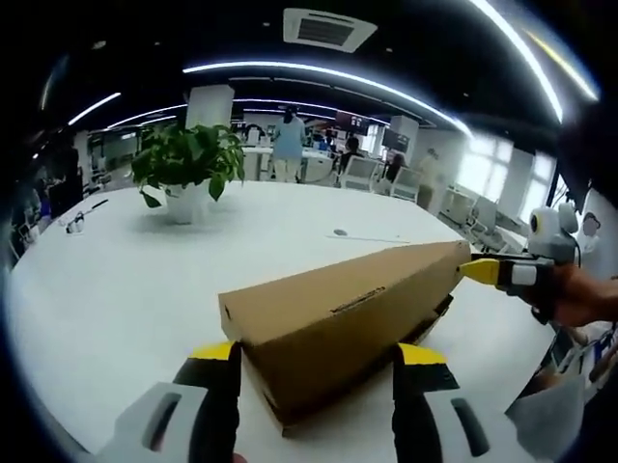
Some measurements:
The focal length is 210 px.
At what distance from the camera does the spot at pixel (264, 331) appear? 9.1 centimeters.
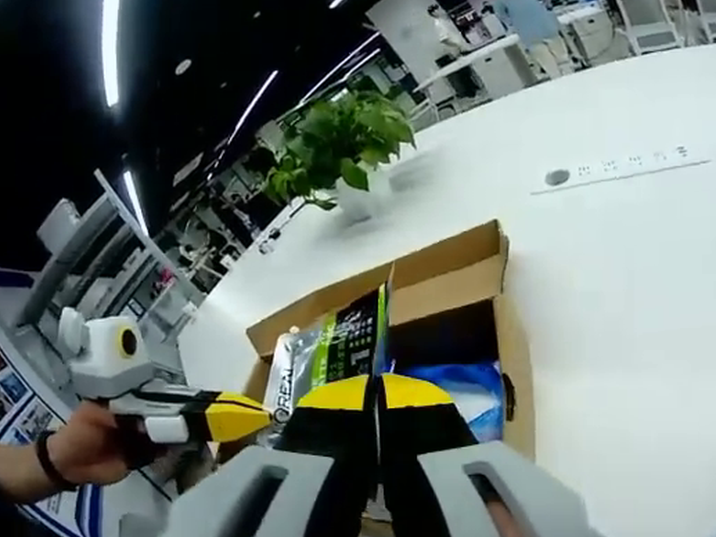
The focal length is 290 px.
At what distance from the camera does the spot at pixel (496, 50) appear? 197.8 centimeters.
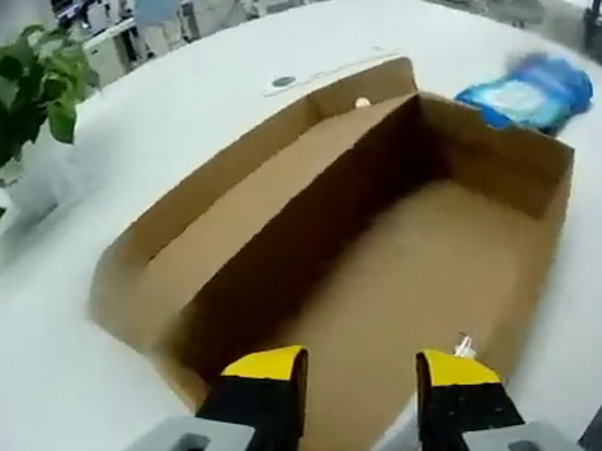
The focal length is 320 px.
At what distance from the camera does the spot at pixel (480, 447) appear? 4.7 centimeters.
